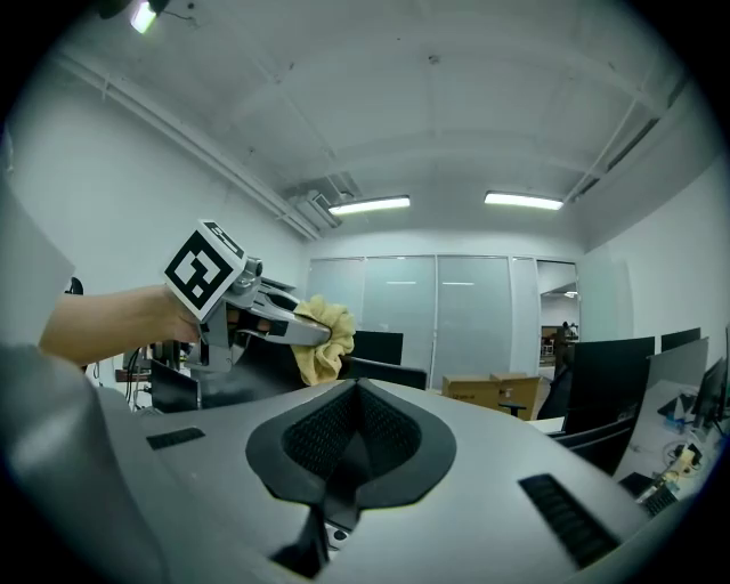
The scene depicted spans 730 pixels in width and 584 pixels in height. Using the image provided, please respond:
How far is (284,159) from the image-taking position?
220.8cm

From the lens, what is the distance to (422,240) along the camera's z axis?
8.881ft

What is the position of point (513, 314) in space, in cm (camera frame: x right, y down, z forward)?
(222.4, 32.3, 206.3)

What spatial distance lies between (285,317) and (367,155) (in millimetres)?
2744

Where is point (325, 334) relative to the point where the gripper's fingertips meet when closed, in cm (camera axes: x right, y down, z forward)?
(-4.0, 0.0, 10.2)

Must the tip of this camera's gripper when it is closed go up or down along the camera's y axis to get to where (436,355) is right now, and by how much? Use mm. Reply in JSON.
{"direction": "down", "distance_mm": 874}

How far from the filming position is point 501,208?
7.618 feet

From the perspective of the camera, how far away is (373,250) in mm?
2956

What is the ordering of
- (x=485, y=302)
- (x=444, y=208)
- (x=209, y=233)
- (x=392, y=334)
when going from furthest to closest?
(x=444, y=208)
(x=485, y=302)
(x=392, y=334)
(x=209, y=233)

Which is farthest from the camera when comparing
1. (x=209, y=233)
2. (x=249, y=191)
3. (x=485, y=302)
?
(x=485, y=302)

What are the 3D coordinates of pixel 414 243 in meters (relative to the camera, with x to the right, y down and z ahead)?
(0.853, -0.812, 2.740)

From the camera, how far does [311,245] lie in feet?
11.185

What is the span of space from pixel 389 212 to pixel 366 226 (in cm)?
49.0

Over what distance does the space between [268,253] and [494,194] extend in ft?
11.216

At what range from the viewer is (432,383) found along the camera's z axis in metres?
2.285

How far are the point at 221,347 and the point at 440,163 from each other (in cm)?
317.0

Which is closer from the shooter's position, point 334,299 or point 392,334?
point 392,334

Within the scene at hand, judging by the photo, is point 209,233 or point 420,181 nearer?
point 209,233

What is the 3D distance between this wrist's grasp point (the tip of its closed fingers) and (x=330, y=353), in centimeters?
10.7

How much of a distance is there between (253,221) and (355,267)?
1841mm

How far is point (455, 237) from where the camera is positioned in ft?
8.317

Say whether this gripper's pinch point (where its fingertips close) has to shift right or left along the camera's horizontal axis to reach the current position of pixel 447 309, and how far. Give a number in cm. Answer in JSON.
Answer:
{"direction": "right", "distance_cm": 126.1}

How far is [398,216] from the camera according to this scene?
9.537 feet

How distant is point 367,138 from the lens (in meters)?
1.918

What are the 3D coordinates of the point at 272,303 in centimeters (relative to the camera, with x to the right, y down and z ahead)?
(-10.8, 1.4, 19.1)

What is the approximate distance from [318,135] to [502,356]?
13.294 ft

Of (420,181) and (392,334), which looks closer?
(392,334)
